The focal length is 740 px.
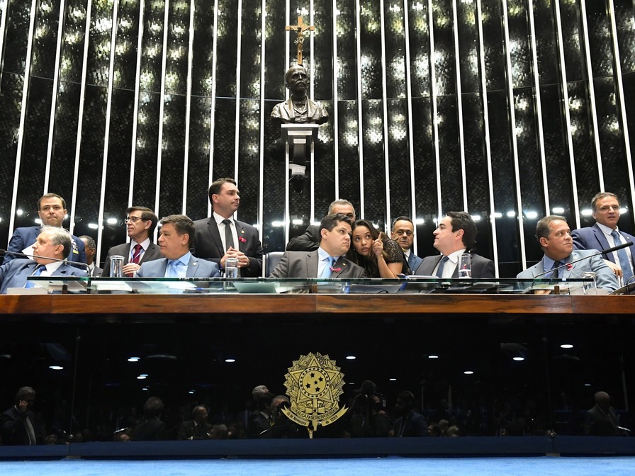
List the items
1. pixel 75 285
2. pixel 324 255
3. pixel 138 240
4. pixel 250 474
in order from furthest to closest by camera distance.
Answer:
pixel 138 240 → pixel 324 255 → pixel 75 285 → pixel 250 474

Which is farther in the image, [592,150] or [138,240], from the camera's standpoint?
[592,150]

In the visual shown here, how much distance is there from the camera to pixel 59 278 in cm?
268

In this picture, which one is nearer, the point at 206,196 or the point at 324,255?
the point at 324,255

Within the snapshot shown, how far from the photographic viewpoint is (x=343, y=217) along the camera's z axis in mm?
3669

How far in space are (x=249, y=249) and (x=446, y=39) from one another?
3.68 metres

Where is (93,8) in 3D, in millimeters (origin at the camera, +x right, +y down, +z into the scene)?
(-2175, -2230, 7196)

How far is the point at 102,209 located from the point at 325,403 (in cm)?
451

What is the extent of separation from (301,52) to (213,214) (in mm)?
2442

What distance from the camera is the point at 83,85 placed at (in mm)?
6962

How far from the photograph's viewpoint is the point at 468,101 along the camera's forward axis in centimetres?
720

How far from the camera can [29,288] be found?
2.85 metres

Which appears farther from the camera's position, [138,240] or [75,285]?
[138,240]

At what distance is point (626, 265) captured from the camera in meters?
4.34

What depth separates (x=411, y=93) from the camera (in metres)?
7.34

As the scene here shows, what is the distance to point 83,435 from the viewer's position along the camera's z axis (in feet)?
8.81

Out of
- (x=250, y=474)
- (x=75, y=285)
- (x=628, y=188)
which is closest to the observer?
(x=250, y=474)

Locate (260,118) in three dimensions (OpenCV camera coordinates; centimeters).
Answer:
(-56, -117, 726)

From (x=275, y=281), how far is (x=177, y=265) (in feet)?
3.51

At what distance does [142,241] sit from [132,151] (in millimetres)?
2493

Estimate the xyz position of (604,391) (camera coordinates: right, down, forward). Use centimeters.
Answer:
(107, 57, 279)

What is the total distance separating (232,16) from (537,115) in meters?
3.16

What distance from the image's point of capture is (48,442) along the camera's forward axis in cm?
269
